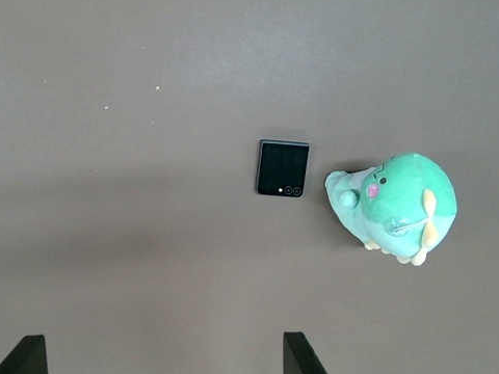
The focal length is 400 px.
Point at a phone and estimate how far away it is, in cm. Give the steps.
Location: (283, 159)
Edge pixels: (279, 196), (285, 141)
Size in pixels = √((285 - 279)² + (196 - 141)²) = 55 px
Real size ≈ 8.5 cm
Depth = focal length · real size / size in pixels = 400 · 8.5 / 55 = 61.8 cm
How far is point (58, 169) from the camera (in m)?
0.63
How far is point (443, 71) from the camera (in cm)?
58.1
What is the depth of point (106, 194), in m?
0.64
